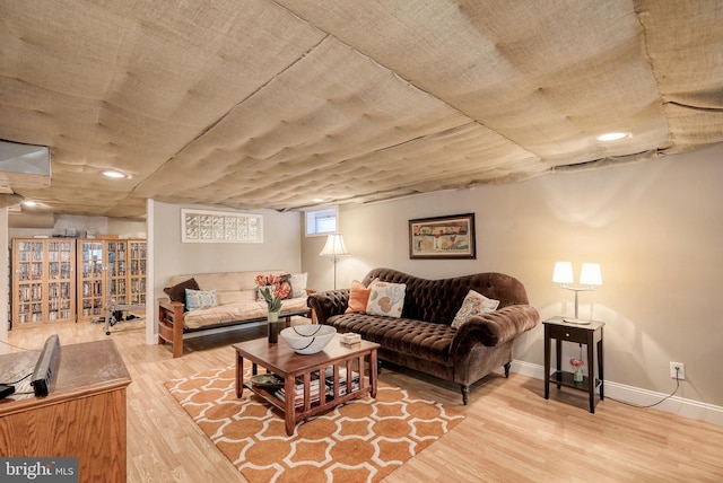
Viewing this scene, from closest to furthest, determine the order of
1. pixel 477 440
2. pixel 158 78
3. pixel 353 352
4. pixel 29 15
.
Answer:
pixel 29 15 → pixel 158 78 → pixel 477 440 → pixel 353 352

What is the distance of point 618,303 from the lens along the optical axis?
112 inches

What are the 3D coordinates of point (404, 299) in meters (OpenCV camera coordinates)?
(0.53, 0.71, 4.11)

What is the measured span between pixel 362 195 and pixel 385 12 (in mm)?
3502

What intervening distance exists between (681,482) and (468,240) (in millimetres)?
2481

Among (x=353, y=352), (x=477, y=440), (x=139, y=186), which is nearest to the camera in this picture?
(x=477, y=440)

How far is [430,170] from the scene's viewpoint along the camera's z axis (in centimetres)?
319

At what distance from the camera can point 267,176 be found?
3.36 m

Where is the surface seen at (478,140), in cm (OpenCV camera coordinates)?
(81, -70, 233)

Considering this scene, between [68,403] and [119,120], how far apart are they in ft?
4.82

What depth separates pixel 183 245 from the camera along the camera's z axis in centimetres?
501

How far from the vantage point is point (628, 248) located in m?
2.80

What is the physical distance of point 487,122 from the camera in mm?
1992

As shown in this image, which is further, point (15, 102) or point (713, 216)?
point (713, 216)

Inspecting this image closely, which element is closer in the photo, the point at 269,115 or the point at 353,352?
the point at 269,115

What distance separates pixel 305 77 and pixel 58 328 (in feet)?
22.5

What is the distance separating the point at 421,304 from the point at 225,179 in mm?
2594

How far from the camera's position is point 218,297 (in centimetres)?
502

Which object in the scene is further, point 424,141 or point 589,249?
point 589,249

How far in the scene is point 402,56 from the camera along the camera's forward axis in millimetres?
1322

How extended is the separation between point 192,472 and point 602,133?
3.28 metres

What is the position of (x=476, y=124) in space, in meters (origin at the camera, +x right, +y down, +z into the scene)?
(0.70, -0.72, 2.05)

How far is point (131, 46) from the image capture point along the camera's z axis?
1229 mm
